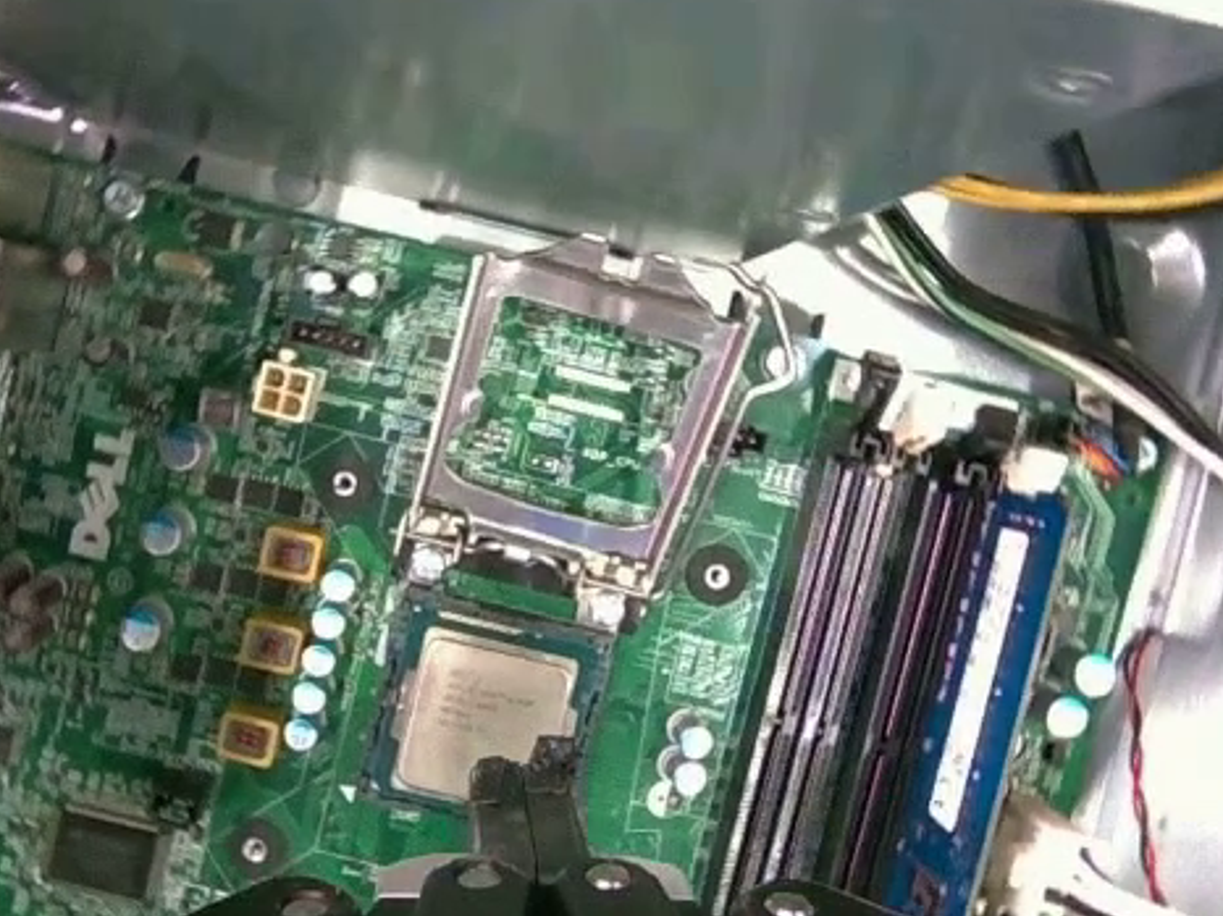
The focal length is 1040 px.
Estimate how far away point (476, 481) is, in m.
0.201
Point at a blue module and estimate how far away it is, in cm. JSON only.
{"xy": [930, 867], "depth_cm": 18.4}
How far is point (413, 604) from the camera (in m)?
0.201
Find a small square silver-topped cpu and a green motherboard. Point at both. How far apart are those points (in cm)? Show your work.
Small square silver-topped cpu: at (481, 696), depth ≈ 19.8 cm
Green motherboard: at (208, 458), depth ≈ 20.3 cm
Difference across the image ≈ 7.0 cm
Depth difference = 20.3 - 19.8 = 0.5 cm
Total distance = √(difference across the image² + depth difference²) = √(7.0² + 0.5²) = 7.0 cm
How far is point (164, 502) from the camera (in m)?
0.205
